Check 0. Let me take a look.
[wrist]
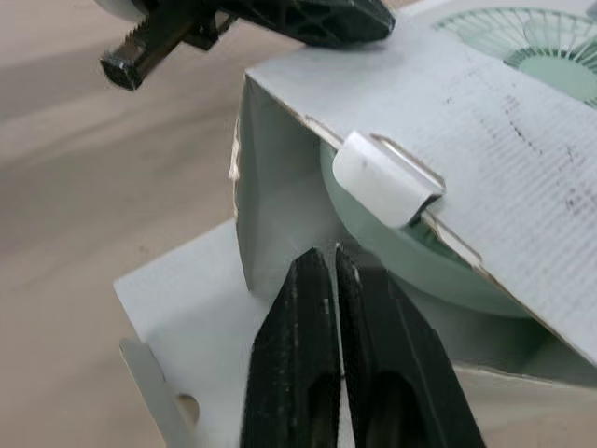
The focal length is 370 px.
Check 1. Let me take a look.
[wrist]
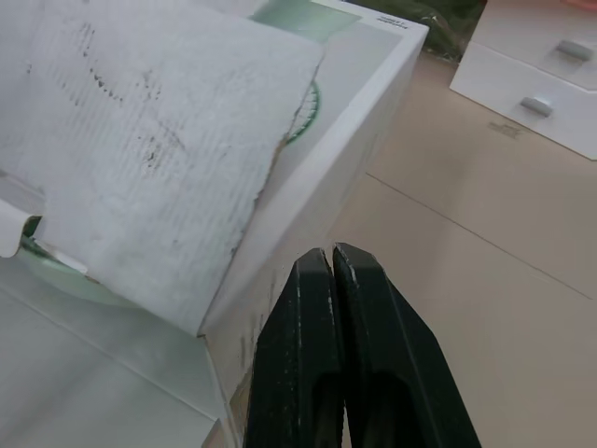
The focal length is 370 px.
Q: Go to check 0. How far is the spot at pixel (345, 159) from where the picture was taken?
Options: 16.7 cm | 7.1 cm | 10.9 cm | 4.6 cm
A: 10.9 cm
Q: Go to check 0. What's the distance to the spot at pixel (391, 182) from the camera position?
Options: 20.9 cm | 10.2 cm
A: 10.2 cm
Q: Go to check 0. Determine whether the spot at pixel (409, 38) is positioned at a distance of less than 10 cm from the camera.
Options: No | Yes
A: No
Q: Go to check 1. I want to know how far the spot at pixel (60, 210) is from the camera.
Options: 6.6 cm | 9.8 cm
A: 9.8 cm
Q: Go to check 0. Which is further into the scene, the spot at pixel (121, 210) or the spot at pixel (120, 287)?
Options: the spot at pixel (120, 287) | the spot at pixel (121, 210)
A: the spot at pixel (121, 210)
